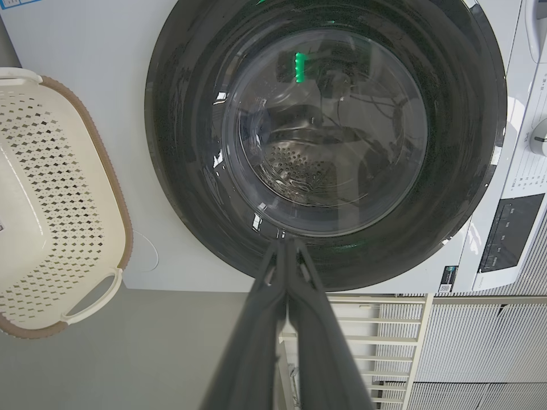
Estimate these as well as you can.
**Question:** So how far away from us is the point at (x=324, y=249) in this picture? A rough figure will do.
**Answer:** 0.43 m

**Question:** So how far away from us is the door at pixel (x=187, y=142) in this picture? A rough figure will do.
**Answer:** 0.37 m

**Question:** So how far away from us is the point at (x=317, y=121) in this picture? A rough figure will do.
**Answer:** 0.38 m

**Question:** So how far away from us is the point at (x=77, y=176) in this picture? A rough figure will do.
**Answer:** 0.43 m

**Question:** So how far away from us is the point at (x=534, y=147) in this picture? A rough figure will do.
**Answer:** 0.32 m

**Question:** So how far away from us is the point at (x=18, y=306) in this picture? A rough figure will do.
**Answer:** 0.36 m

